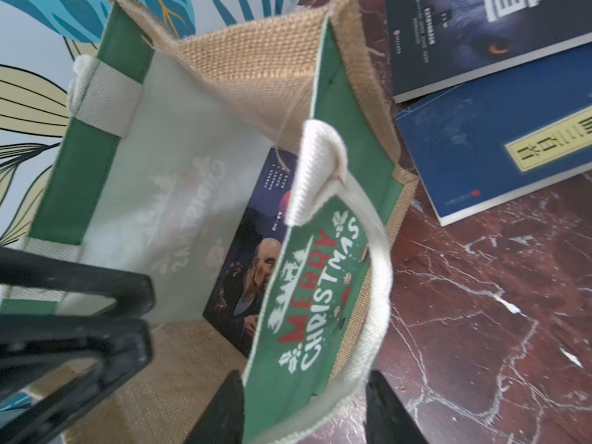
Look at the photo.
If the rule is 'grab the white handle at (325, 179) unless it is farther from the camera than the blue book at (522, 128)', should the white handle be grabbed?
yes
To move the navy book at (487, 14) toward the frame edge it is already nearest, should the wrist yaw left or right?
left
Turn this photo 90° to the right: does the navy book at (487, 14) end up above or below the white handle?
below
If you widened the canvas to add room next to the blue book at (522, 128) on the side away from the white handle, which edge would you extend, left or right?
right
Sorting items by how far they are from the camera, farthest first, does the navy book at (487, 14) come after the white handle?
no
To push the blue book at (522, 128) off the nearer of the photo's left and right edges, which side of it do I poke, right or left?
left
